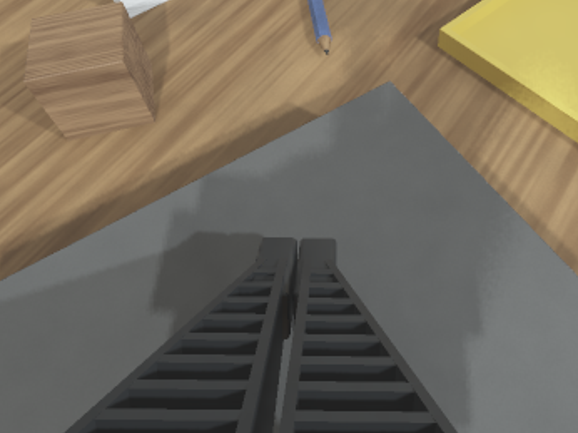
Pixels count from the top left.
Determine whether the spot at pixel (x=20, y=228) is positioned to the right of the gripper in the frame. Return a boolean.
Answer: false
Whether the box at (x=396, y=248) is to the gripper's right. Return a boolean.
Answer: true
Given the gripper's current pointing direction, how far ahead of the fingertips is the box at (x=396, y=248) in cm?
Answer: roughly 2.0 cm
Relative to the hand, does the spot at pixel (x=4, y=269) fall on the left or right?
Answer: left
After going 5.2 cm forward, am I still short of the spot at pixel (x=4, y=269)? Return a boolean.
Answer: true
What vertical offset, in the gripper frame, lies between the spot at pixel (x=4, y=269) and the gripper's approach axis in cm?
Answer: 4.6 cm down
